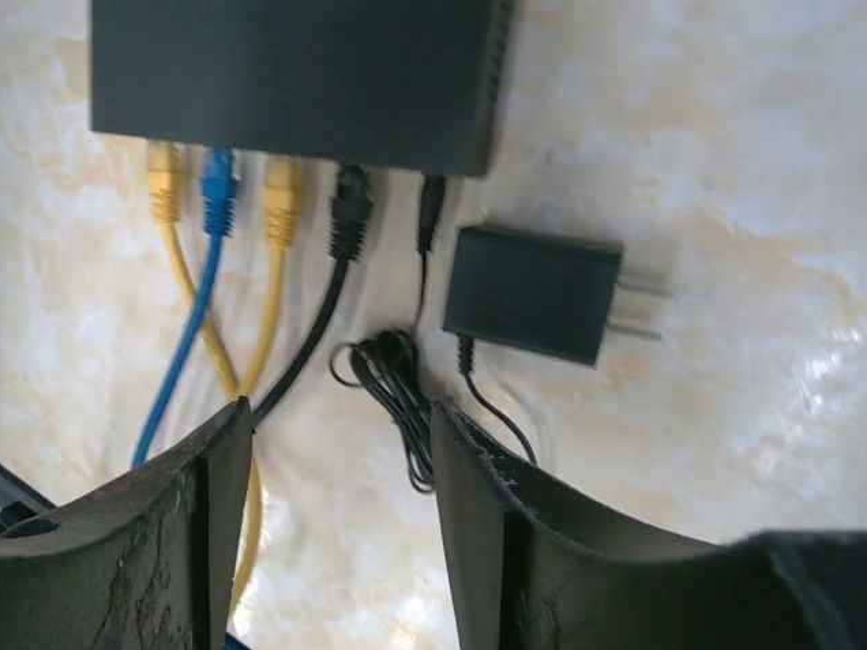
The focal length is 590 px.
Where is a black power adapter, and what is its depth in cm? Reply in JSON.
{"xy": [535, 280], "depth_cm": 17.4}
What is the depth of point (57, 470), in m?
0.34
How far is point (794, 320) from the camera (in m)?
0.17
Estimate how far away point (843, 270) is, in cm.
16.1
